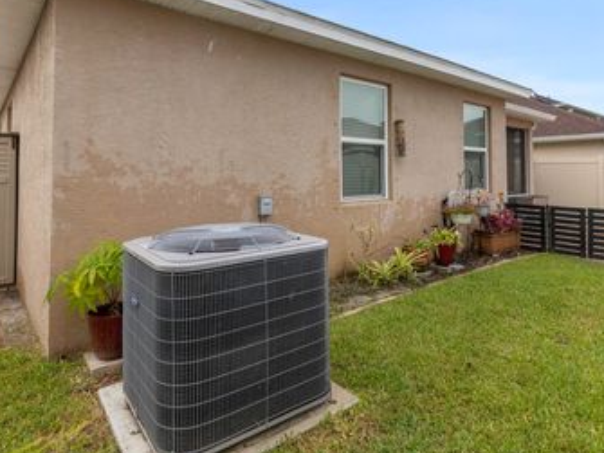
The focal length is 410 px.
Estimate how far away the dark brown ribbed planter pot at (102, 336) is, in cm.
319.3
